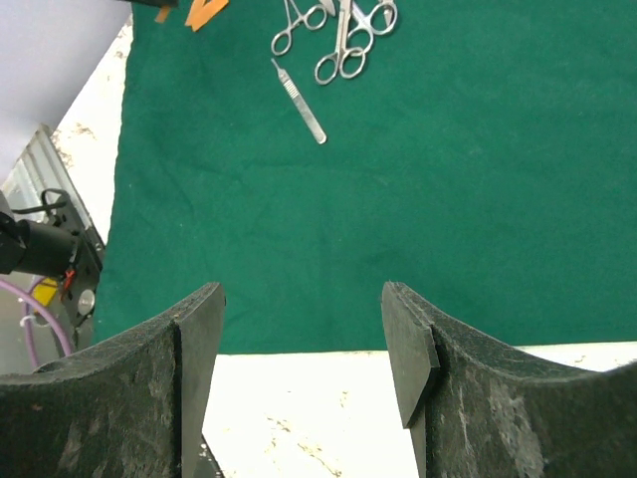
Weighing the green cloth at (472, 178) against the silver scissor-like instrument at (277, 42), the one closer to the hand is the green cloth.
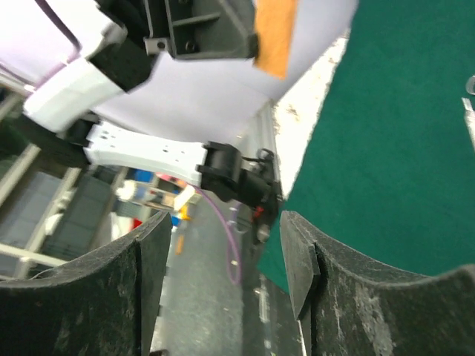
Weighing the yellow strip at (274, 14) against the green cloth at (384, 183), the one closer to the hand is the yellow strip.
